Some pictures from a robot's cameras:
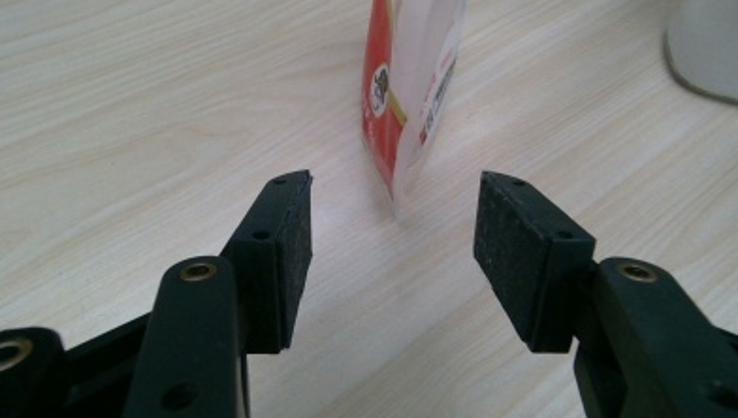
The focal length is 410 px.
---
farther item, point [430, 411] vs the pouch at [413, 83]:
point [430, 411]
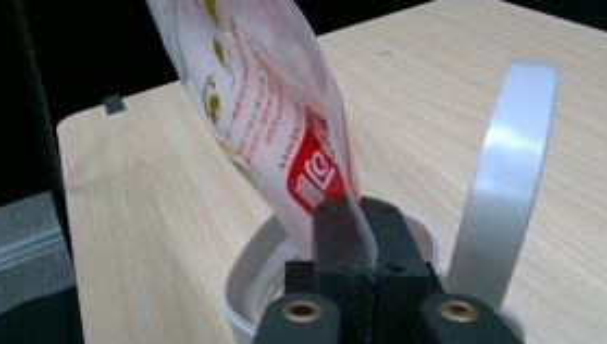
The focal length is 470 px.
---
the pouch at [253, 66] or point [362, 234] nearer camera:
point [362, 234]
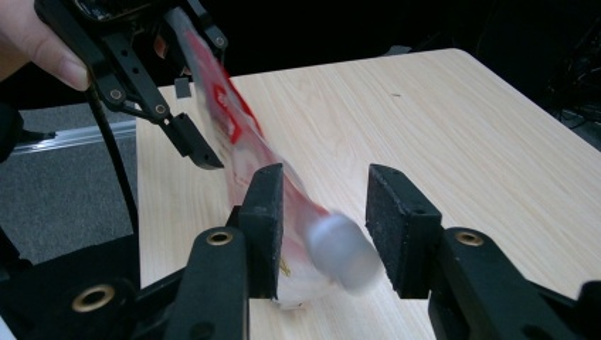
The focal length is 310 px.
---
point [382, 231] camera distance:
92 mm
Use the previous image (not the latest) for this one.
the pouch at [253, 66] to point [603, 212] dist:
295 mm
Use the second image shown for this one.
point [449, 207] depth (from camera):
341 mm
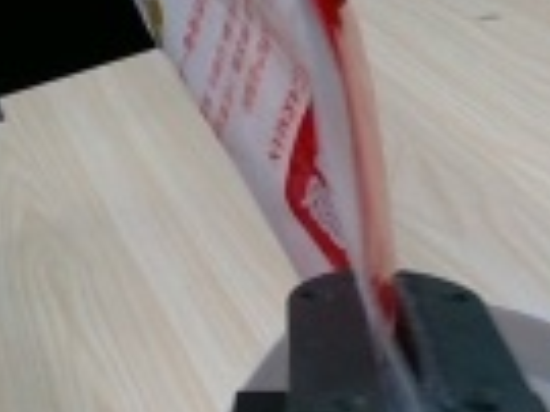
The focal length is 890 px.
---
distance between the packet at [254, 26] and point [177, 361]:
245 mm
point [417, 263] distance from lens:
380 mm
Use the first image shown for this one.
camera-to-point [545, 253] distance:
78 mm
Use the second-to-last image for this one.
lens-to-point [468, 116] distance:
458 mm
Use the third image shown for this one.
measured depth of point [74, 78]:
167 mm
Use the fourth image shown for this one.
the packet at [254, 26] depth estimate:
124 mm
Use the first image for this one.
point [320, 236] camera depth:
176 mm
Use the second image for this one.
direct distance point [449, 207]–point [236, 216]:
160 mm
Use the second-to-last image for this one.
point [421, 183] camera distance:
367 mm
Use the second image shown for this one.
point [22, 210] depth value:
1453 mm
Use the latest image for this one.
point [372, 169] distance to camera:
100 mm
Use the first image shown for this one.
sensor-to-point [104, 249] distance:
170 mm
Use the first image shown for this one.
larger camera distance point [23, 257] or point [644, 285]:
point [23, 257]
